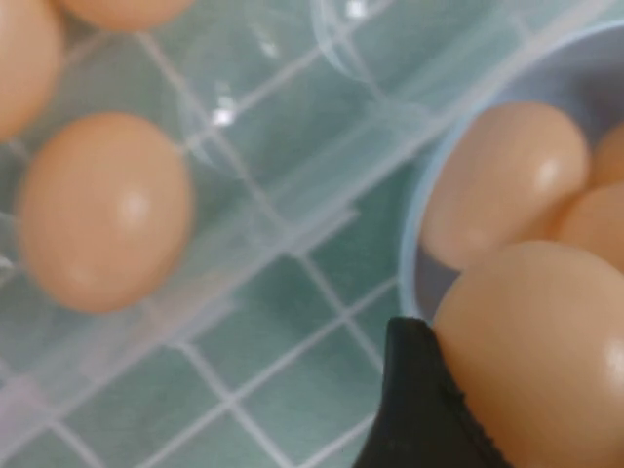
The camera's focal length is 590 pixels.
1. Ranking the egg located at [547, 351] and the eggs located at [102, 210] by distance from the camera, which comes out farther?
the eggs
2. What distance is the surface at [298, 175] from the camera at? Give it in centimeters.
17.9 cm
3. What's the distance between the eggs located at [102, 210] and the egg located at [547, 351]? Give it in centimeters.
10.0 cm
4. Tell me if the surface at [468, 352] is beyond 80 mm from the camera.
yes
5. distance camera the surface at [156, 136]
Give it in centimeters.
15.1 cm
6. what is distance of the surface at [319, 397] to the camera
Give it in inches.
7.8 in
